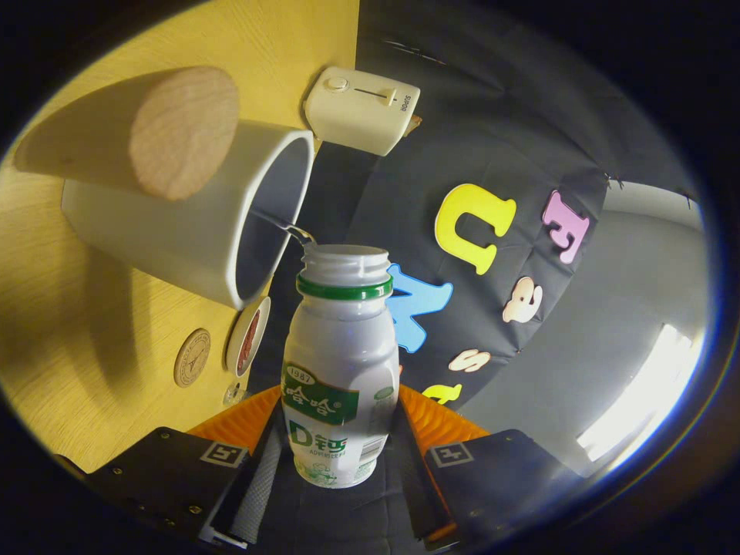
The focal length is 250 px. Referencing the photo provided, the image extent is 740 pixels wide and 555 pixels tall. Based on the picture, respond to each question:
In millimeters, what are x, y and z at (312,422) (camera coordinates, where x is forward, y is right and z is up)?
(94, -24, -75)

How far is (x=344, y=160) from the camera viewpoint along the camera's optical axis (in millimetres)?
727

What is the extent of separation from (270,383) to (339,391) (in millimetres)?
1090

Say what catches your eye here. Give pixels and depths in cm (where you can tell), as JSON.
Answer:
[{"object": "cream toaster", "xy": [361, 109], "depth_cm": 31.8}, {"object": "round wooden handle", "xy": [151, 135]}, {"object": "cup", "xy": [190, 224], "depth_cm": 5.5}, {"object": "small round coaster", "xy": [193, 357], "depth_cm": 27.0}, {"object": "yellow wood tabletop", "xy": [68, 340]}, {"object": "small white dish", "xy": [247, 338]}]

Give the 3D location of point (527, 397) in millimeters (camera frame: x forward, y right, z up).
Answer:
(1209, 1043, -848)

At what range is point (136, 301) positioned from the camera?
0.480ft

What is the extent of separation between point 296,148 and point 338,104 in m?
0.340

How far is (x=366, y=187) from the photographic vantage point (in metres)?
0.768

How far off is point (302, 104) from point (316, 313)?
46.1 cm

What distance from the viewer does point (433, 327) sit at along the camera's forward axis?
98.2 cm

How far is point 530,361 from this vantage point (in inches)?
44.15

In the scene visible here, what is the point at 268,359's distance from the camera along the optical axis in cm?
93.7

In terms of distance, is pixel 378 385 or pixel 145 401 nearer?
pixel 378 385

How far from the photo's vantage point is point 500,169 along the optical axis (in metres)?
0.794

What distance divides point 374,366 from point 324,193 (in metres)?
0.762

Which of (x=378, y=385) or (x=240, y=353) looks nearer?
(x=378, y=385)

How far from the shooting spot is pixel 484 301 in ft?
3.202

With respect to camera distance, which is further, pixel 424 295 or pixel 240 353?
pixel 424 295
